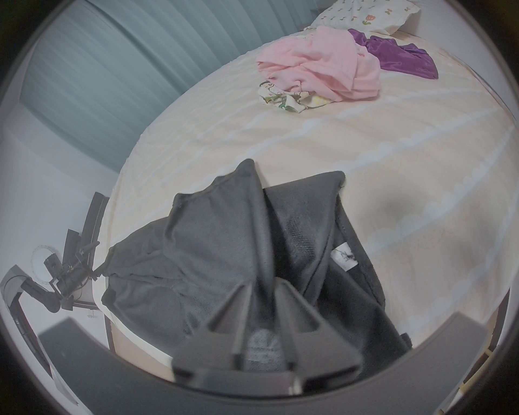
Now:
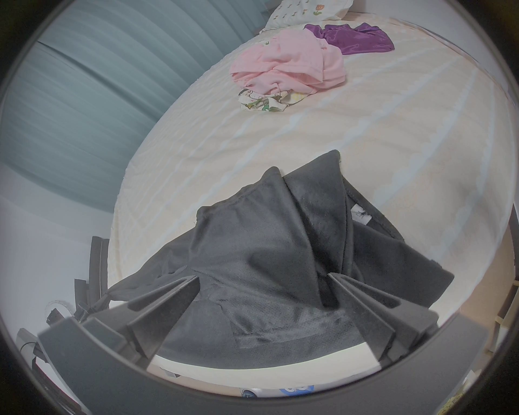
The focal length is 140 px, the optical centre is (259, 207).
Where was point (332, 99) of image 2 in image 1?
[357, 113]
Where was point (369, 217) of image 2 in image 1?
[354, 263]
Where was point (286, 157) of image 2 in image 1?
[286, 166]
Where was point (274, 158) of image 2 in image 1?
[273, 163]
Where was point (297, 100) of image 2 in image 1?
[318, 105]
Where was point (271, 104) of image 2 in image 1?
[287, 103]
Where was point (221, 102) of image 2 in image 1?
[243, 89]
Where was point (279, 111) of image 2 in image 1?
[295, 112]
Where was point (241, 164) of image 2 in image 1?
[239, 161]
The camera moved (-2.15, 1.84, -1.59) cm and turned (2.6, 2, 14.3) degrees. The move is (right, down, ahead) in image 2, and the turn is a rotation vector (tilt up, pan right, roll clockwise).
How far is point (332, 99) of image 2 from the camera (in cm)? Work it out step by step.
Same point in image 1: (357, 113)
Lens distortion: too large to triangulate
Estimated depth ~ 16.4 cm
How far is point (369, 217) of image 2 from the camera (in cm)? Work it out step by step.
Same point in image 1: (354, 263)
Lens distortion: too large to triangulate
Estimated depth ~ 11.0 cm
